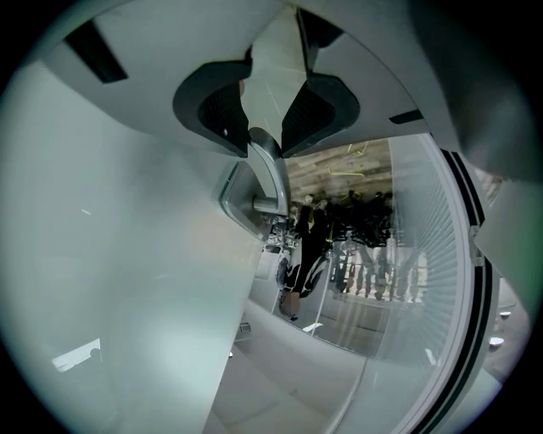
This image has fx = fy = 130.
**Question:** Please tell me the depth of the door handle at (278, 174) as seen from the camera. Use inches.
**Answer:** 4.1 inches

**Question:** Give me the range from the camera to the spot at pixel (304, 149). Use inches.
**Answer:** 3.2 inches

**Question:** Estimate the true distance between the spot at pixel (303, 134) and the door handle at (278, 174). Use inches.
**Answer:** 1.5 inches

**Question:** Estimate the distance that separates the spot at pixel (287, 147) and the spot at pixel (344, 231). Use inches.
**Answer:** 94.6 inches

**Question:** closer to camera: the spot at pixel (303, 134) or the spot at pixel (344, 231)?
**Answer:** The spot at pixel (303, 134)

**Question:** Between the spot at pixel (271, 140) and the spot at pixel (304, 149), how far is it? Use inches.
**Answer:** 1.2 inches

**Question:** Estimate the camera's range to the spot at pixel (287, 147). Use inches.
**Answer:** 3.5 inches

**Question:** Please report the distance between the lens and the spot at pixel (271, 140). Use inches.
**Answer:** 3.8 inches

